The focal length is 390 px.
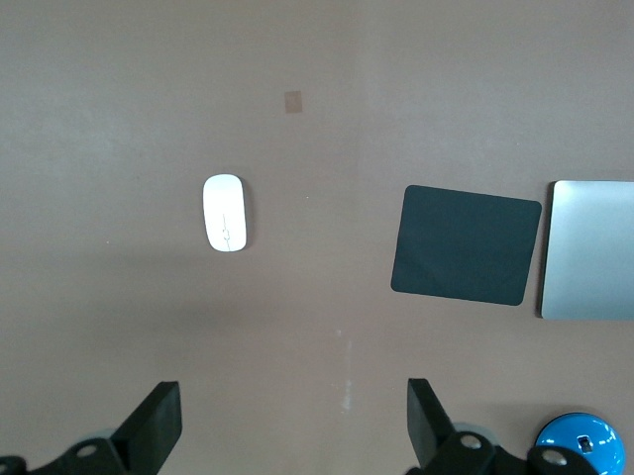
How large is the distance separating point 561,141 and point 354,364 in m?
0.454

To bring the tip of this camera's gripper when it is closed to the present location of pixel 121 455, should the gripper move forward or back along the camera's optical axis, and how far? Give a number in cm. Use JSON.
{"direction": "back", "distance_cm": 5.5}

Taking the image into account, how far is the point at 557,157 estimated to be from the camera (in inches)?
21.83

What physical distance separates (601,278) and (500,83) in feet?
1.091

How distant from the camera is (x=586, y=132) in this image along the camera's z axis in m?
0.548

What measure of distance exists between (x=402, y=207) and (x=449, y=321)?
194mm

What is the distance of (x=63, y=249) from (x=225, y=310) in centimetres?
25.9

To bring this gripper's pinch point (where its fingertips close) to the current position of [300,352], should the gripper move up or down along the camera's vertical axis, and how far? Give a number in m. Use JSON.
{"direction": "down", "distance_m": 0.112}

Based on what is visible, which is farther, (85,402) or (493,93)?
(85,402)

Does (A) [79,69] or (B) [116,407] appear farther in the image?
(B) [116,407]

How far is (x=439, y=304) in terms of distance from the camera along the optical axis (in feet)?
1.939

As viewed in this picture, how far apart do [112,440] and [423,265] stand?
0.516 meters

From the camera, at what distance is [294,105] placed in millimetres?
541

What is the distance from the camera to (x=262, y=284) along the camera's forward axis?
585mm

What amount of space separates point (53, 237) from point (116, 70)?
0.262m

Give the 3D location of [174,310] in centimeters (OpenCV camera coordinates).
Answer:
(-22.4, 10.6, 59.1)

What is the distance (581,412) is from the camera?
2.039 feet

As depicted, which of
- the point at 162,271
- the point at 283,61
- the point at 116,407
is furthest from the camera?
the point at 116,407

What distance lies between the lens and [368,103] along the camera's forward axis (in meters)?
0.541

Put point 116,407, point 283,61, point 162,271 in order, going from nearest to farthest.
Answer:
point 283,61 < point 162,271 < point 116,407

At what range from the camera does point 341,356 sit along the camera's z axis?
1.984 feet

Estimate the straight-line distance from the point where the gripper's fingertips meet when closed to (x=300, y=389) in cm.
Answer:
48.2

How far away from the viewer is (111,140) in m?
0.548

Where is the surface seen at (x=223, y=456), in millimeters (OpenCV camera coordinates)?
(-161, 358, 634)

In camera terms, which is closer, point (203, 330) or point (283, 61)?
point (283, 61)

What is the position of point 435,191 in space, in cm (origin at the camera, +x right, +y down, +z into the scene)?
(16.9, -7.4, 56.2)

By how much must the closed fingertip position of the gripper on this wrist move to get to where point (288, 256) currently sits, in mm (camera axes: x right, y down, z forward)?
(-37, -40, 413)
